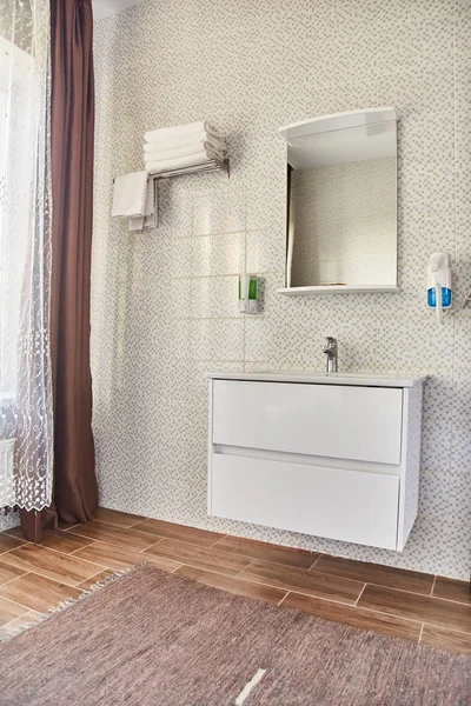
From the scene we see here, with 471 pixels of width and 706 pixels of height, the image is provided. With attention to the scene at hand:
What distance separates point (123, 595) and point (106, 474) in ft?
3.60

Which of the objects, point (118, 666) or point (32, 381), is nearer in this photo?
point (118, 666)

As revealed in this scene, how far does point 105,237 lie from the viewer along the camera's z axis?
2.93m

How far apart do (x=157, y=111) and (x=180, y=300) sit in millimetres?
1016

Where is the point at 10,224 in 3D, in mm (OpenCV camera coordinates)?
(-931, -532, 2188)

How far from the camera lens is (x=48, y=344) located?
234cm

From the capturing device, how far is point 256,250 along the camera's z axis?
2486 millimetres

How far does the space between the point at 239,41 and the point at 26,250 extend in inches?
56.2

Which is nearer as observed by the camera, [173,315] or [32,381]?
[32,381]

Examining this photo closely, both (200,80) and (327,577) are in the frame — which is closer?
(327,577)

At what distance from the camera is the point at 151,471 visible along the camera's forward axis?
274 cm

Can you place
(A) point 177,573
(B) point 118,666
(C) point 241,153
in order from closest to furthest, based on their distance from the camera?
(B) point 118,666 < (A) point 177,573 < (C) point 241,153

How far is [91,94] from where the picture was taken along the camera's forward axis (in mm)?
2750

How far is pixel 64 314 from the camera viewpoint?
8.49 ft

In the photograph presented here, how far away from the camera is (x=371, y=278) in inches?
86.2

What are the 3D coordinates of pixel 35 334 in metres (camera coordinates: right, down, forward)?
(-0.86, -0.08, 2.29)

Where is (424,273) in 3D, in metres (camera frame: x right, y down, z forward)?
(0.76, -0.32, 2.12)

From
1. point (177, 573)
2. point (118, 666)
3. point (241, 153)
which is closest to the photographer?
point (118, 666)

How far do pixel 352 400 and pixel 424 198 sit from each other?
927 millimetres

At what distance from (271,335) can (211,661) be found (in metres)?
1.36

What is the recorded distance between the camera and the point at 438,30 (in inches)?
83.0

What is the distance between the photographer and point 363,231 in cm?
223

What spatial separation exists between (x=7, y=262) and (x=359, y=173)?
4.99 ft
